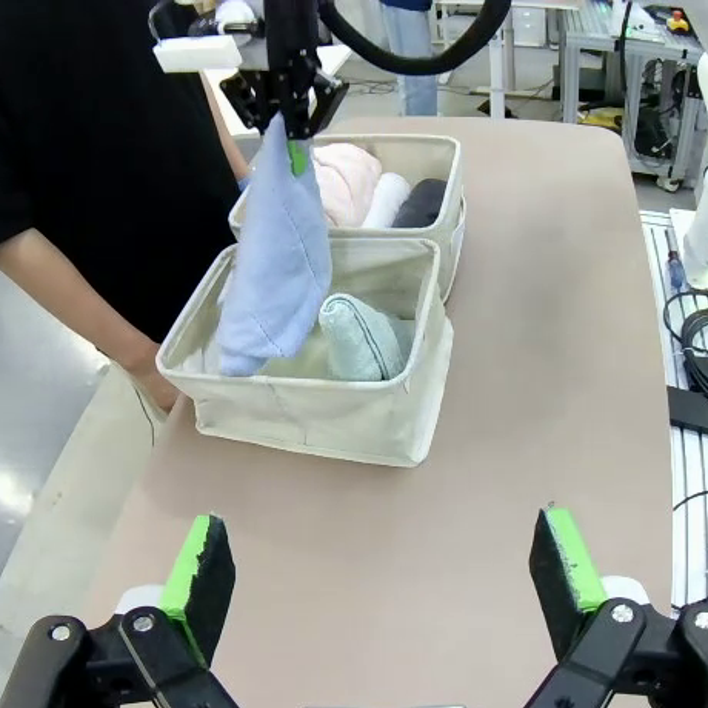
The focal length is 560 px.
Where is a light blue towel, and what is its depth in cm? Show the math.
Location: (282, 273)
Endpoints: (259, 369), (309, 145)
Span in pixels = √((309 - 259)² + (369 - 145)²) = 230 px
Physical span ≈ 22.0 cm
Distance from the camera = focal length × physical span / span in pixels = 560 × 22.0 / 230 = 53.6 cm
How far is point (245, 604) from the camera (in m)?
0.513
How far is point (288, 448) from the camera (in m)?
0.616
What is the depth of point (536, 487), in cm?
54.9
